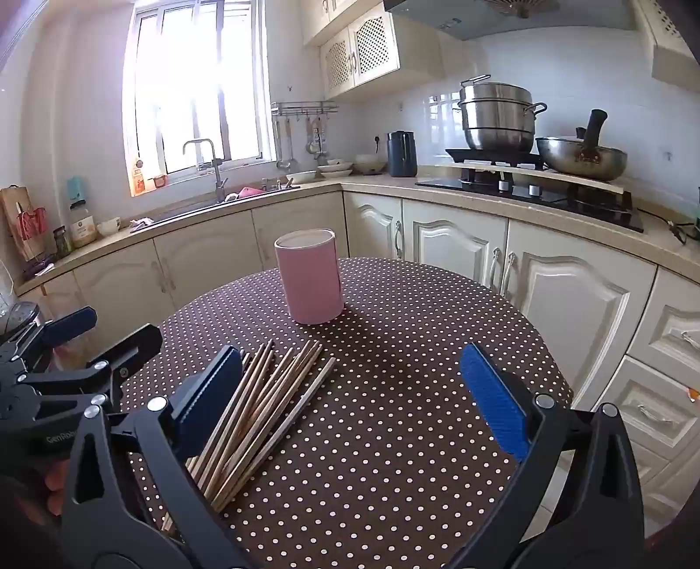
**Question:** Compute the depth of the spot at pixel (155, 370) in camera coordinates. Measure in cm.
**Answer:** 27.3 cm.

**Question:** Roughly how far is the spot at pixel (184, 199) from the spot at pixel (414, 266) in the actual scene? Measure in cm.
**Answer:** 141.9 cm.

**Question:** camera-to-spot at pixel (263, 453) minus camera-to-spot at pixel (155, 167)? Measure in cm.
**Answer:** -105.5 cm.

